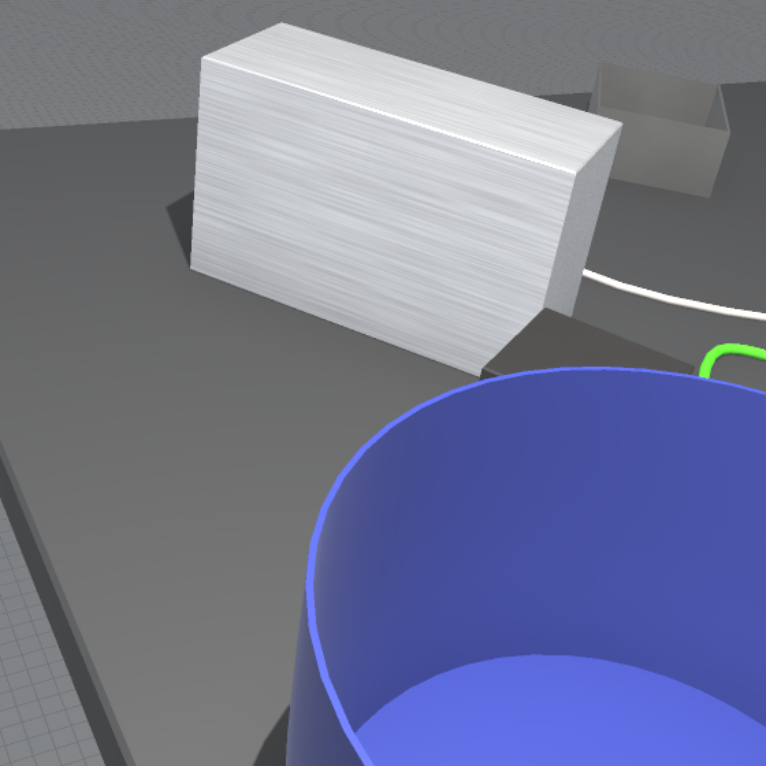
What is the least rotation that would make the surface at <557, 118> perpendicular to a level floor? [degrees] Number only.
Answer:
90
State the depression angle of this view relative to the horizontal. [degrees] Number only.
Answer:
34
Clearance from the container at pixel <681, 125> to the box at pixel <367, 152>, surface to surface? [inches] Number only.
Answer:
8
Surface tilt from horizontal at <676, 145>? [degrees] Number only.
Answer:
90
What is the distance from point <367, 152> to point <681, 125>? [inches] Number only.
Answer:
12
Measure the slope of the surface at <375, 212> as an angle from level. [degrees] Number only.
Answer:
90
